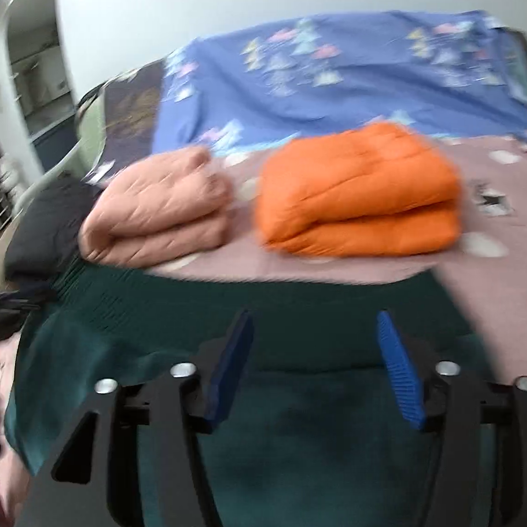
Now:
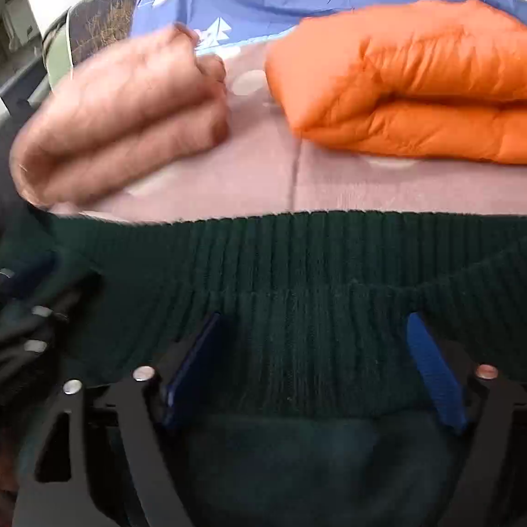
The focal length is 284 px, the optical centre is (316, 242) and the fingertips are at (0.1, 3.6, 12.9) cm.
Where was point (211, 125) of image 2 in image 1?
[219, 230]
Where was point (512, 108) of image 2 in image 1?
[409, 214]
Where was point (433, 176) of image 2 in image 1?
[346, 267]
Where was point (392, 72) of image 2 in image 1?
[316, 208]
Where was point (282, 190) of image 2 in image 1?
[259, 275]
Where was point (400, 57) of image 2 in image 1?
[322, 197]
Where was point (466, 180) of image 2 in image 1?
[370, 268]
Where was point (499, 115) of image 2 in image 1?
[398, 221]
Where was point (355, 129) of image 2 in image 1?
[297, 243]
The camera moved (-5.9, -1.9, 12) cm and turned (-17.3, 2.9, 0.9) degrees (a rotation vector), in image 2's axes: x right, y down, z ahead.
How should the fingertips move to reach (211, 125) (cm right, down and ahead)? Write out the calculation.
In image 1: (219, 230)
Lens distortion: too large to triangulate
Estimated depth ≈ 21.3 cm
Right of the camera ≈ -8.8 cm
Down from the camera ≈ -9.9 cm
From the fingertips = (right, down, depth) − fingertips = (-8.8, -9.9, 21.3) − (0.1, 3.6, 12.9) = (-8.9, -13.5, 8.4) cm
Between the fingers? no
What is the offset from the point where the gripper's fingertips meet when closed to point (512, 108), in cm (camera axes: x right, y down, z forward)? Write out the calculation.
In image 1: (409, 214)
Lens distortion: too large to triangulate
Estimated depth ≈ 15.3 cm
Right of the camera ≈ 14.3 cm
Down from the camera ≈ -9.8 cm
From the fingertips = (right, down, depth) − fingertips = (14.3, -9.8, 15.3) − (0.1, 3.6, 12.9) = (14.2, -13.4, 2.4) cm
Between the fingers? no
